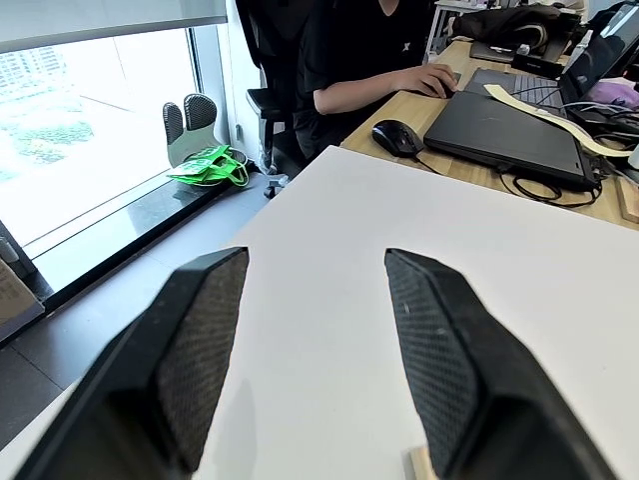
The spot at pixel column 294, row 330 and the spot at pixel column 142, row 250 differ in depth, and the closer of them is the spot at pixel column 294, row 330.
The distance from the camera to the spot at pixel column 299, row 71 is 102.8 cm.
Comparing the spot at pixel column 538, row 73 with the spot at pixel column 552, row 220, the object at greater depth is the spot at pixel column 538, row 73.
A straight line from the spot at pixel column 538, row 73 to the spot at pixel column 294, row 330 would be 137.0 cm long.
Along the camera's viewing axis, the spot at pixel column 335, row 100 is 93.9 cm out.
The estimated depth of the spot at pixel column 331, row 88 from the camera is 93.5 cm.
